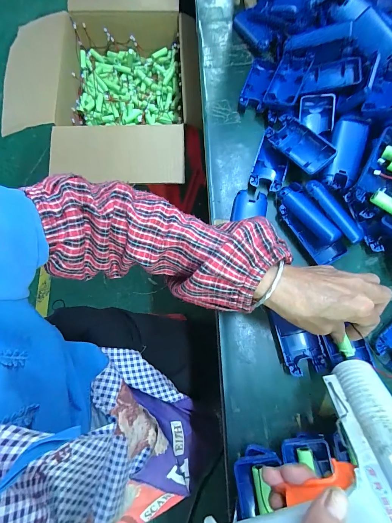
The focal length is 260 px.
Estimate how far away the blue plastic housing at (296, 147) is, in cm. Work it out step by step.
Endpoints: (269, 127), (323, 169)
Physical span ≈ 8.8 cm
Span in the image = √((323 − 269)² + (169 − 127)²) = 68 px
Distance from the camera = focal length × physical span / span in the image = 260 × 8.8 / 68 = 33.6 cm
